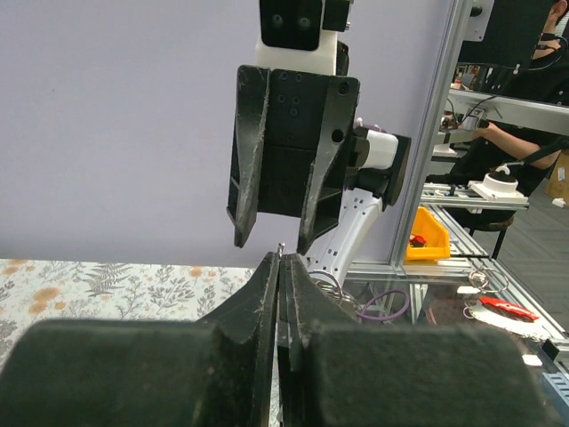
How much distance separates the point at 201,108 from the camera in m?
0.72

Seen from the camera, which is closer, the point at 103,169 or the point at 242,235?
the point at 242,235

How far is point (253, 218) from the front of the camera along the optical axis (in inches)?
8.36

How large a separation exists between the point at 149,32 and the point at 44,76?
0.773ft

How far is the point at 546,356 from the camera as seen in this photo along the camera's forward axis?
651 millimetres

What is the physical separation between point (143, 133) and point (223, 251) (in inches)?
13.03

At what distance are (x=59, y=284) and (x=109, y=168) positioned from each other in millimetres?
271

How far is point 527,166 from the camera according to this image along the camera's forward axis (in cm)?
129.4

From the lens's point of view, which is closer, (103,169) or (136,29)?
(136,29)

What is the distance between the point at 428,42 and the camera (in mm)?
674

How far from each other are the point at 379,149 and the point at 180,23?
0.45m

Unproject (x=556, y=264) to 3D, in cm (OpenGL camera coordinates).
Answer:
(208.4, -36.0, -264.0)

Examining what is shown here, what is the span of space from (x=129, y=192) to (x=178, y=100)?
245 millimetres

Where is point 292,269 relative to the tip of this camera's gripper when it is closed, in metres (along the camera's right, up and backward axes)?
(0.006, 0.001, 0.030)

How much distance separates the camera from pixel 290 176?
0.25 m

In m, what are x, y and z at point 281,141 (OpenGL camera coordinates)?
(-0.004, 0.053, -0.241)

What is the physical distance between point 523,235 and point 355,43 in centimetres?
314.2

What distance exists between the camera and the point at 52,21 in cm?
64.0

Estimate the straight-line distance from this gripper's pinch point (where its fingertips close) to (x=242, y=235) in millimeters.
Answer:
44

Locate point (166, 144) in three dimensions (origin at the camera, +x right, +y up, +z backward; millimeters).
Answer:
(-261, 160, -749)

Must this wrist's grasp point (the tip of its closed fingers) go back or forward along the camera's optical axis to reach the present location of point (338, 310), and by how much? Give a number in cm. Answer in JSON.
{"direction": "back", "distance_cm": 6.5}

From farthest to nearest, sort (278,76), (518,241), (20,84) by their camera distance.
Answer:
(518,241), (20,84), (278,76)

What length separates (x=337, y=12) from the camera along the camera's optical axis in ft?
0.71

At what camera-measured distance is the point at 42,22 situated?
0.64 metres

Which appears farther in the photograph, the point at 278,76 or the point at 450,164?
the point at 450,164

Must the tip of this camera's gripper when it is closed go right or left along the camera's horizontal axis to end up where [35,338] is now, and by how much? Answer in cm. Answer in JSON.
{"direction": "left", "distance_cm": 2.0}

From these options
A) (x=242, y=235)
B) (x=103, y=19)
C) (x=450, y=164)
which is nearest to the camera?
(x=242, y=235)
